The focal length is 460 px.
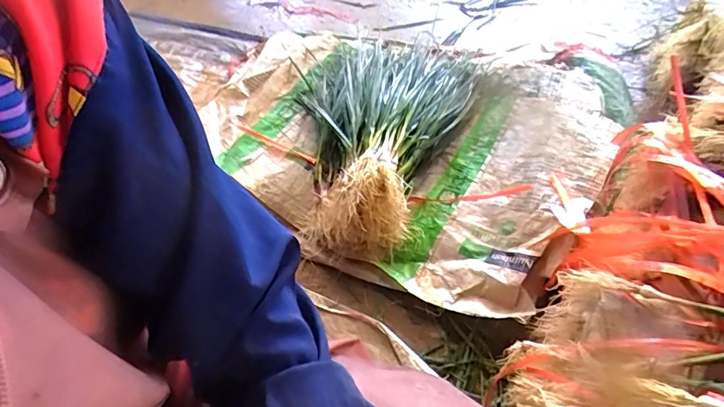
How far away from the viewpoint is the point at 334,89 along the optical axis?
3.554 ft

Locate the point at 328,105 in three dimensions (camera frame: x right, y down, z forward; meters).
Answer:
(-0.078, -0.225, 1.070)

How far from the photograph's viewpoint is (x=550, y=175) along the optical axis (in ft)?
2.84

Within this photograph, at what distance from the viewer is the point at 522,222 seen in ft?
2.78

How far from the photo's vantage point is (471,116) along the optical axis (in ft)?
3.39

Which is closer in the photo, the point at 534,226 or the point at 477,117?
the point at 534,226

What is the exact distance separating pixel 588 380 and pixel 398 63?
2.643ft

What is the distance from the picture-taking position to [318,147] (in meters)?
1.02

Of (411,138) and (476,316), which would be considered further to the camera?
(411,138)

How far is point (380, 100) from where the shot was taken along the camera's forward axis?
3.276 feet

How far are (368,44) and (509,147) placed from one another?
45.1cm

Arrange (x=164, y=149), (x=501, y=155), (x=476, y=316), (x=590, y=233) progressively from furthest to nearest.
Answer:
(x=501, y=155) > (x=476, y=316) > (x=590, y=233) > (x=164, y=149)

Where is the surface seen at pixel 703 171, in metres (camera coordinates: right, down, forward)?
(0.463, -0.043, 0.630)

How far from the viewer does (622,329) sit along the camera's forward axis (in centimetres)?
59.4

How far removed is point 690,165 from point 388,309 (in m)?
0.52

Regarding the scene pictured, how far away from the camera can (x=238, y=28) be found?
4.702 feet

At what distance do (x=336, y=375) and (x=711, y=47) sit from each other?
4.003 ft

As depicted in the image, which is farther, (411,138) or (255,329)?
(411,138)

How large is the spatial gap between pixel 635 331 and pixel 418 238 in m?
0.40

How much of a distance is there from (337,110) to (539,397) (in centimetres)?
69.5

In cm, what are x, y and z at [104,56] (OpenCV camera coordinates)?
(-10.6, -6.1, 19.2)

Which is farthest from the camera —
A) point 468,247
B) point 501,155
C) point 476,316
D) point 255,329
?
point 501,155

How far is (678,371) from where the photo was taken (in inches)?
20.77
